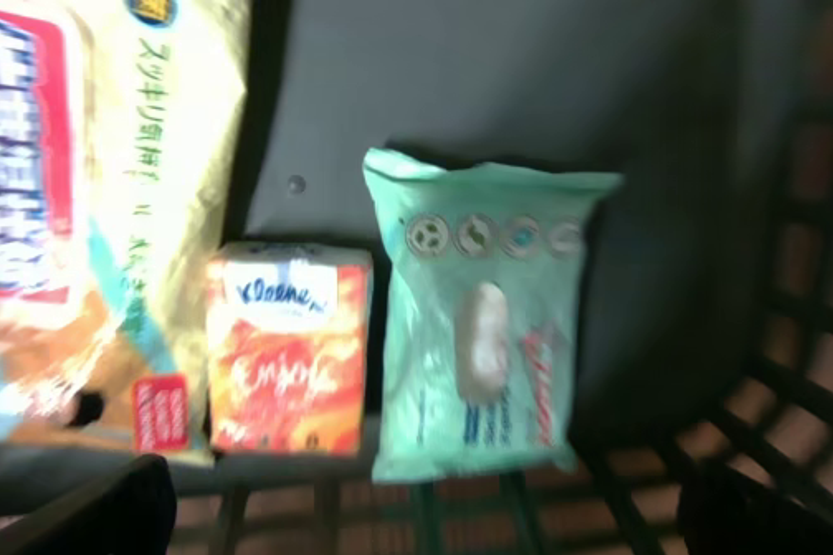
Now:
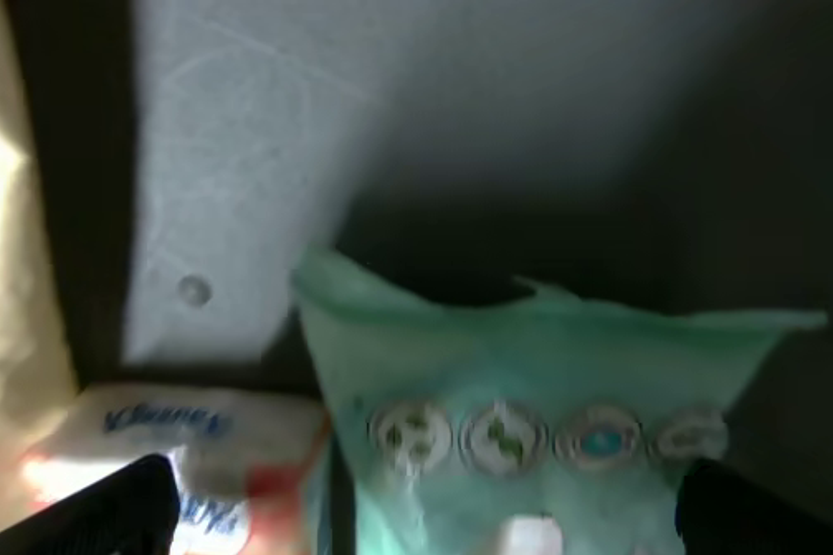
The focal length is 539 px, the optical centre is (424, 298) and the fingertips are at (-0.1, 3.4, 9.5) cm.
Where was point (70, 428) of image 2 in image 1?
[230, 252]
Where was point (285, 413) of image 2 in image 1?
[348, 251]
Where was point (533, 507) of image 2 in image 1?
[484, 276]
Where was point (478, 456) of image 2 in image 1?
[463, 244]
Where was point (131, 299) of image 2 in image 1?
[257, 192]
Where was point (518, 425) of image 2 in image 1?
[482, 225]
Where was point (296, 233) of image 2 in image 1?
[355, 153]
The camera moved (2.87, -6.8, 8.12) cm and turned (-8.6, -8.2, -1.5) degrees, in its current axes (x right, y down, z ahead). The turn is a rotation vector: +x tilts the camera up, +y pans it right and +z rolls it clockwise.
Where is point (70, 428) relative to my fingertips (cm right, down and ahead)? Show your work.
Same point in image 1: (230, 252)
Lens distortion: small
Corrected for the turn = (230, 252) rotated by (8.6, 8.2, 1.5) degrees = (312, 168)
Disparity in y = 168 - 428 = -260 px
Pixels from centre = 168 - 298 = -130 px
Depth = (focal length * move down - pixels from centre * move ahead) / disparity = (539 * (-6.8) - (-130) * 8.12) / (-260) = (-3665.2 - (-1055.6)) / (-260) = -2609.6 / (-260) = 10.0 cm
Right of the camera: about -6.7 cm
Down from the camera: about 2.5 cm
From the fingertips = (right, down, depth) - fingertips = (-6.7, 2.5, 10.0) - (-0.1, 3.4, 9.5) = (-6.6, -0.9, 0.5) cm
Between the fingers? no
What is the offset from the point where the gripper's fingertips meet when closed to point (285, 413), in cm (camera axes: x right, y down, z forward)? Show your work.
Same point in image 1: (348, 251)
Lens distortion: small
Corrected for the turn = (348, 251) rotated by (8.6, 8.2, 1.5) degrees = (427, 168)
Disparity in y = 168 - 413 = -245 px
Pixels from centre = 168 - 298 = -130 px
Depth = (focal length * move down - pixels from centre * move ahead) / disparity = (539 * (-6.8) - (-130) * 8.12) / (-245) = (-3665.2 - (-1055.6)) / (-245) = -2609.6 / (-245) = 10.7 cm
Right of the camera = (x - centre x) * depth / focal length = (285 - 424) * 10.7 / 539 = -2.8 cm
Down from the camera = (y - centre y) * depth / focal length = (413 - 298) * 10.7 / 539 = 2.3 cm
From the fingertips = (right, down, depth) - fingertips = (-2.8, 2.3, 10.7) - (-0.1, 3.4, 9.5) = (-2.7, -1.1, 1.2) cm
Between the fingers? no
